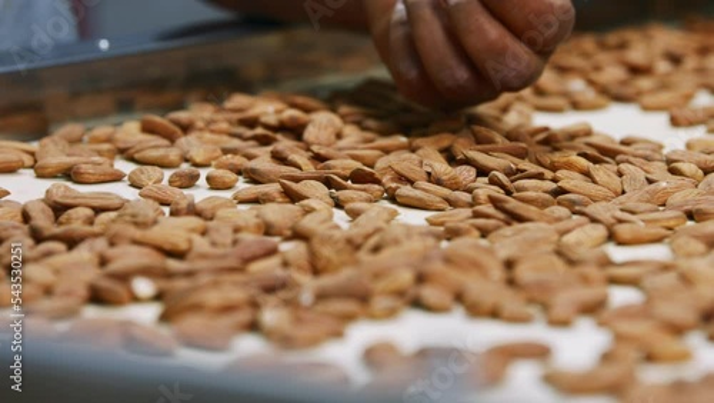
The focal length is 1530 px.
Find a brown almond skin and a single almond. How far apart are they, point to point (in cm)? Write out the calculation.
Brown almond skin: pixel (639, 235), depth ≈ 56.1 cm
Single almond: pixel (96, 173), depth ≈ 63.8 cm
Offset across the image ≈ 21.3 cm
Depth offset = 63.8 - 56.1 = 7.7 cm
Total distance = √(offset across the image² + depth offset²) = √(21.3² + 7.7²) = 22.6 cm
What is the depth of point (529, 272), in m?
0.519
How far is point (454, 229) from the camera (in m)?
0.559
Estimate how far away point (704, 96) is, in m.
0.813
